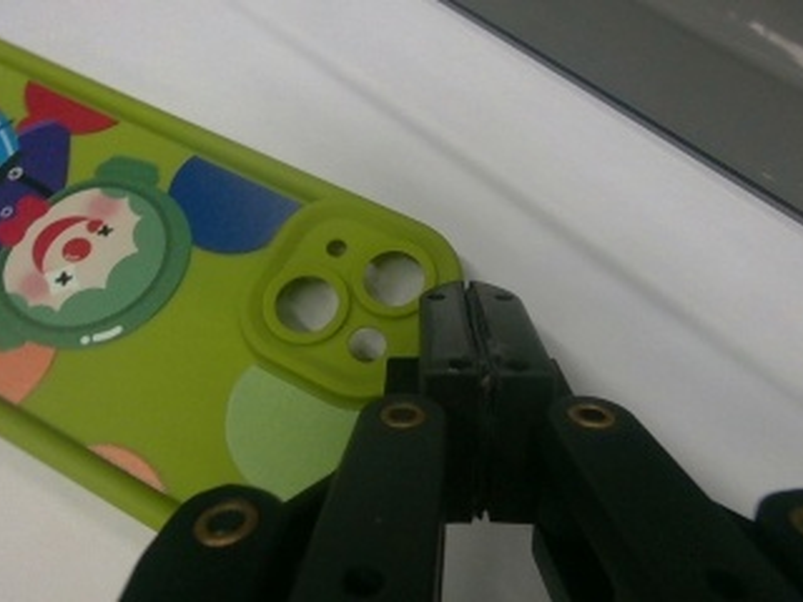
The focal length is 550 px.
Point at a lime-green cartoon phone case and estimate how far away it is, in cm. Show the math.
Pixel: (151, 294)
Opposite edges: (45, 459), (190, 126)
Apparent span = sqrt((190 - 45)^2 + (459 - 126)^2) = 363 px
Physical span: about 7.7 cm
Distance from the camera = focal length * physical span / apparent span = 550 * 7.7 / 363 = 11.7 cm
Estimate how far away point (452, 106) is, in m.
0.146
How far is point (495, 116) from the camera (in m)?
0.145
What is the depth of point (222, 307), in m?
0.111
